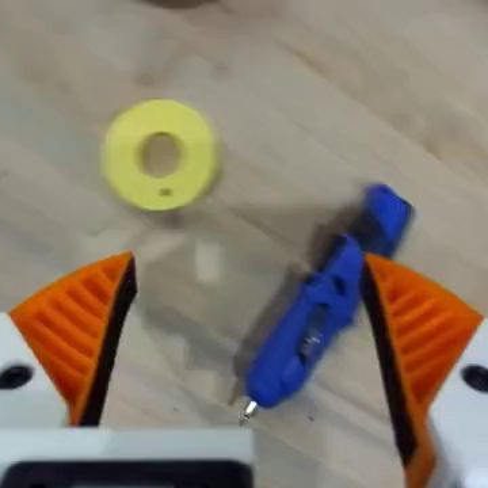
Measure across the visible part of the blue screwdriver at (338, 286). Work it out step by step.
Physical size ~ 22.0 cm
Edges: (253, 414), (399, 197)
Size in the image = sqrt((399 - 253)**2 + (414 - 197)**2) = 262 px
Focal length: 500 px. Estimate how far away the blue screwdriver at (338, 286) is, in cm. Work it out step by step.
Depth = focal length * physical size / size in the image = 500 * 22.0 / 262 = 42.0 cm
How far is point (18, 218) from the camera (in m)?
0.397
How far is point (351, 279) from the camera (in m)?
0.389
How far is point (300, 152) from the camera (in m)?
0.418
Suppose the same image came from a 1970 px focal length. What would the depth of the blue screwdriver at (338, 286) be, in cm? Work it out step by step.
Depth = focal length * physical size / size in the image = 1970 * 22.0 / 262 = 165.4 cm
